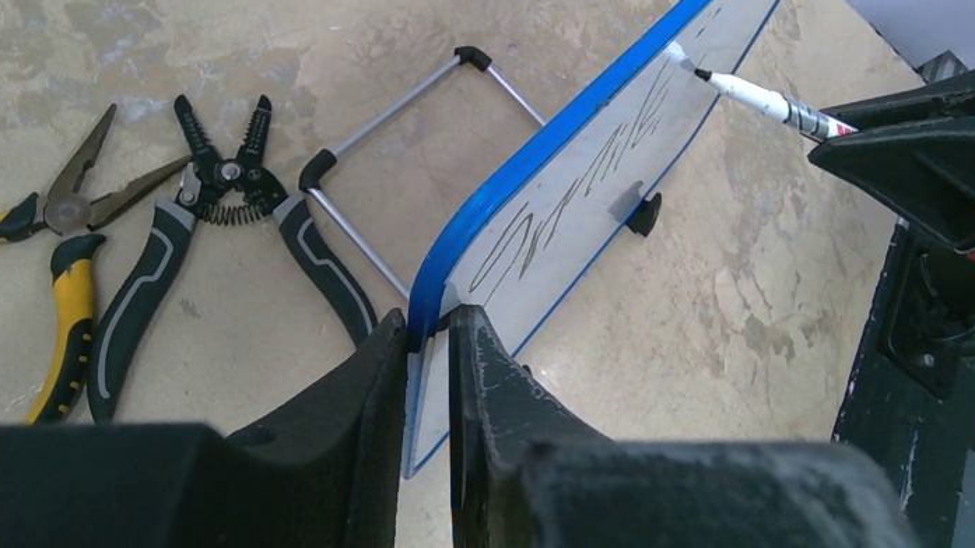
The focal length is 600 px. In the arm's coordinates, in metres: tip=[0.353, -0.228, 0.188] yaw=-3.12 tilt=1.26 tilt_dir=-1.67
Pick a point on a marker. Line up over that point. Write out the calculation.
Marker: pixel (817, 127)
Spot straight below the gripper: (438, 316)
Error right in the picture ≈ 0.164 m
Error up in the picture ≈ 0.094 m
Picture right, in the arm's axes = (cos(yaw), sin(yaw)) = (cos(-3.12), sin(-3.12)) = (-1.000, -0.022)
Picture up, in the arm's axes = (-sin(yaw), cos(yaw)) = (0.022, -1.000)
Move = error right × picture right + error up × picture up = 0.164 × (-1.000, -0.022) + 0.094 × (0.022, -1.000) = (-0.162, -0.098) m
New position = tip + move = (0.353, -0.228) + (-0.162, -0.098) = (0.191, -0.326) m
Distance to move = √((-0.162)² + (-0.098)²) = 0.189 m
Lined up before moving (within 0.02 m)? 0.189 ≥ 0.02, so no
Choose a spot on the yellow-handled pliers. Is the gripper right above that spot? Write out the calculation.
Yellow-handled pliers: pixel (59, 211)
Spot straight below the gripper: (438, 316)
Error right in the picture ≈ -0.132 m
Error up in the picture ≈ 0.071 m
Picture right, in the arm's axes = (cos(yaw), sin(yaw)) = (cos(-3.12), sin(-3.12)) = (-1.000, -0.022)
Picture up, in the arm's axes = (-sin(yaw), cos(yaw)) = (0.022, -1.000)
Move = error right × picture right + error up × picture up = -0.132 × (-1.000, -0.022) + 0.071 × (0.022, -1.000) = (0.134, -0.068) m
New position = tip + move = (0.353, -0.228) + (0.134, -0.068) = (0.487, -0.296) m
Distance to move = √(0.134² + (-0.068)²) = 0.150 m
Lined up (within 0.02 m)? 0.150 ≥ 0.02, so no
